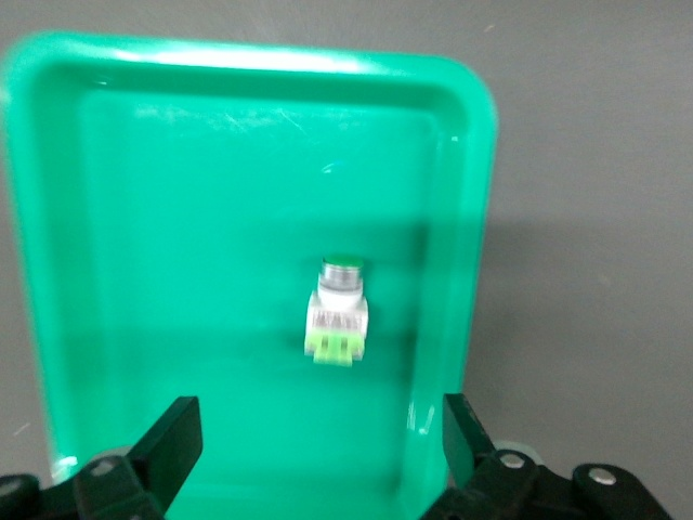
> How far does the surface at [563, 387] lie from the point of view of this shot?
Depth: 30.2 cm.
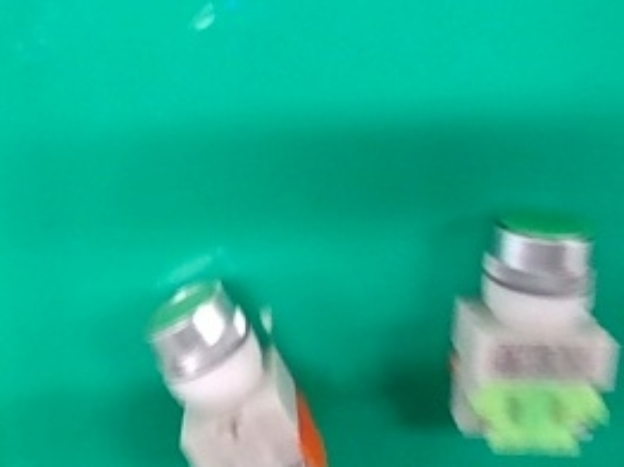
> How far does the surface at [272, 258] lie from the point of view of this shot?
Depth: 27.4 cm.
